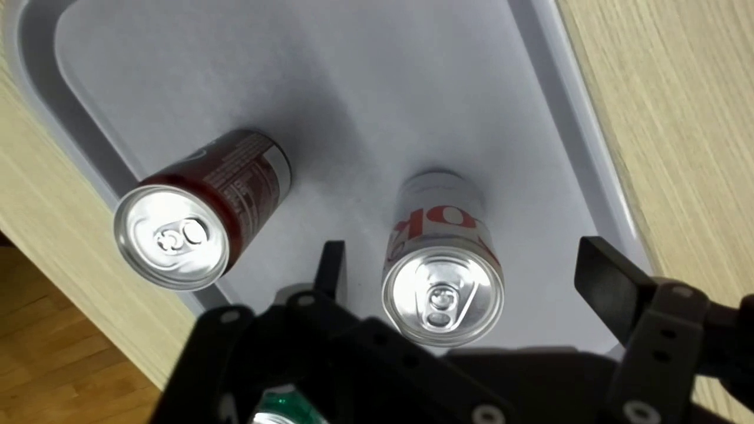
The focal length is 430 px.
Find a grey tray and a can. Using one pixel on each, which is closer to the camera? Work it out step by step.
Grey tray: at (393, 87), depth ≈ 26.1 cm
Can: at (195, 212), depth ≈ 19.1 cm
Depths: 19.1 < 26.1
Answer: can
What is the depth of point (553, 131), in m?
0.26
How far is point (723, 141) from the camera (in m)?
0.26
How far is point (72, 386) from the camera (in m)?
1.44
